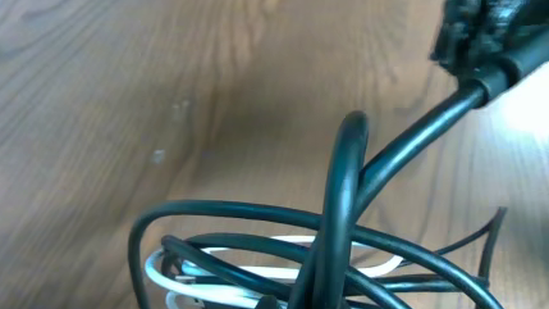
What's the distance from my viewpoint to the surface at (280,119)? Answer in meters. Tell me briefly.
That's 0.460 m.

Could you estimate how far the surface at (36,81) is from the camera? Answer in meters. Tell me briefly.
Maybe 0.479 m.

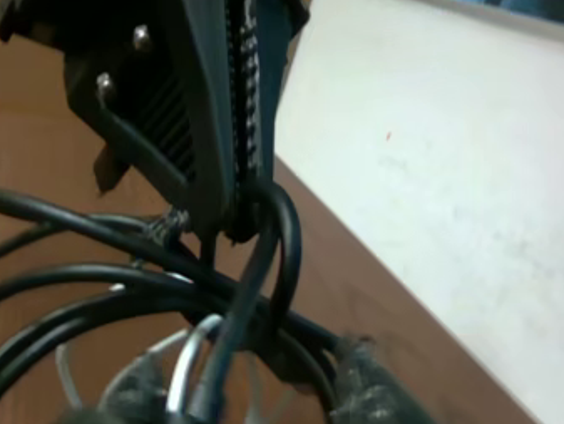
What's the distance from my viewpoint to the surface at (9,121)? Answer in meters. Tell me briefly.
That's 0.864 m.

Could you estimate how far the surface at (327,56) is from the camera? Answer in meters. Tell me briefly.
Maybe 0.998 m.

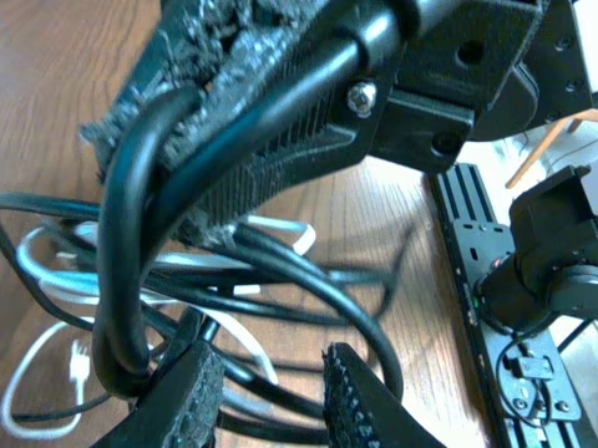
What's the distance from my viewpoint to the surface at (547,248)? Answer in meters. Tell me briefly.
That's 0.298 m.

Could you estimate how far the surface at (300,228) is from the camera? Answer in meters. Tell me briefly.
Maybe 0.441 m.

